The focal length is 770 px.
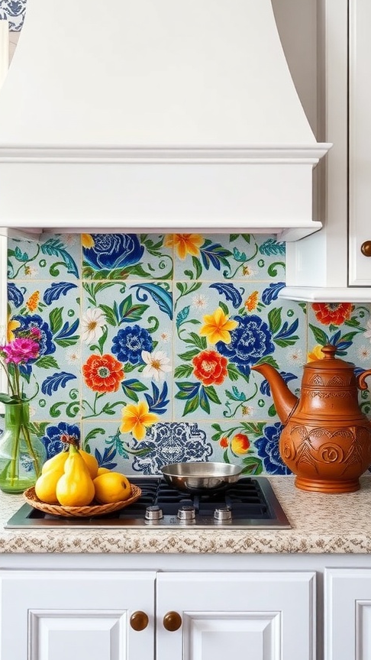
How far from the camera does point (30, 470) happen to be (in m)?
1.99

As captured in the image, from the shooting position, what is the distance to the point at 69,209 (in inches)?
68.0

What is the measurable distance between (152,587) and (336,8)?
1399 millimetres

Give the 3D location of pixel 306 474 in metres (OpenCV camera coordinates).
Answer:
(0.31, 0.37, 1.97)

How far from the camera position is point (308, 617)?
1.62 m

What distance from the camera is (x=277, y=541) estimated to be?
1608mm

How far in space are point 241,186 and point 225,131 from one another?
5.1 inches

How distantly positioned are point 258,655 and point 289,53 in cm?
148

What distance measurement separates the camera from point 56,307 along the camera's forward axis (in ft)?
7.16

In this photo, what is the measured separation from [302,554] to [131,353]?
0.79 metres

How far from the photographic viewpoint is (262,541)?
5.27 ft

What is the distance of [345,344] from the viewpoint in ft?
7.21

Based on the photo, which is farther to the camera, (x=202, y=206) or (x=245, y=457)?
(x=245, y=457)

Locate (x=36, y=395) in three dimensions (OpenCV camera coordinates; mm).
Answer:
(-425, 186, 2190)

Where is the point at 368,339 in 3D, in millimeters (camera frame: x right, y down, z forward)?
(523, 27, 2195)

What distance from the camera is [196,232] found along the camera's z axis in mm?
2136

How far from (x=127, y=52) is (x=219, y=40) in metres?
0.22

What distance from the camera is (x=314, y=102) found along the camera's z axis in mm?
2014

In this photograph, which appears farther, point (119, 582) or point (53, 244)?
point (53, 244)

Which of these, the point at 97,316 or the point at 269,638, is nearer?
the point at 269,638

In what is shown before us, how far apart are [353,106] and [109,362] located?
0.95 metres
